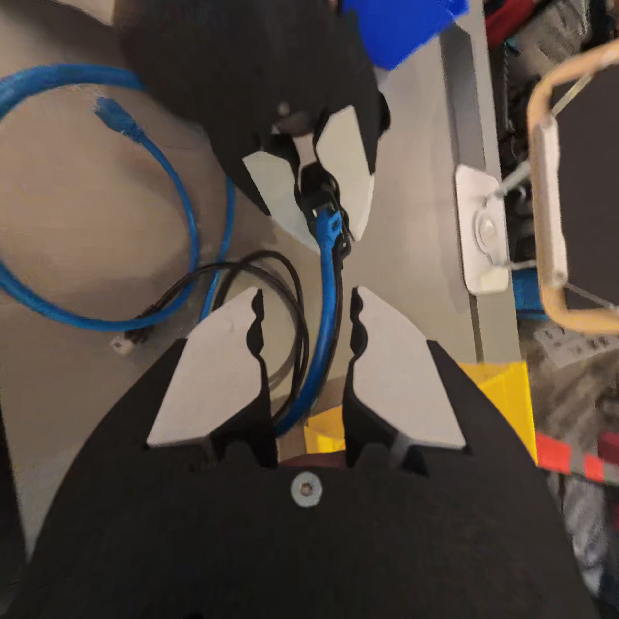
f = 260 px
Prompt: Which of these is closer to the viewer: the spot at pixel <613, 202> or the spot at pixel <566, 415>?
[a] the spot at pixel <613, 202>
[b] the spot at pixel <566, 415>
Response: a

Prompt: Which of these is closer to the viewer: the spot at pixel <465, 58> or the spot at pixel <273, 34>?
[a] the spot at pixel <465, 58>
[b] the spot at pixel <273, 34>
Response: b

Prompt: Which of these is closer to the viewer: the spot at pixel <440, 20> or the spot at pixel <347, 401>?
[a] the spot at pixel <440, 20>
[b] the spot at pixel <347, 401>
Response: b

